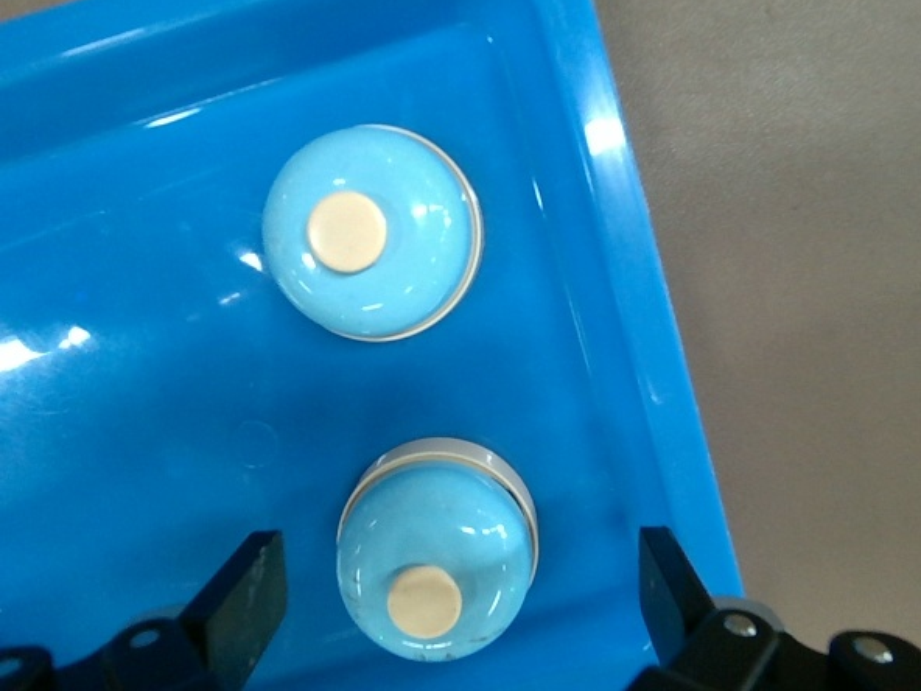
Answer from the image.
Operator: To point the jaws dead-on at the blue tray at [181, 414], how much should they move horizontally and vertically in the gripper frame in centimeters? Use a full sentence.
Robot: Aiming the tool tip at the blue tray without moving forward requires 9.6 cm left and 2.4 cm up.
Operator: would 7 cm of forward travel leave the gripper short of the blue tray
Return a boolean.
Robot: False
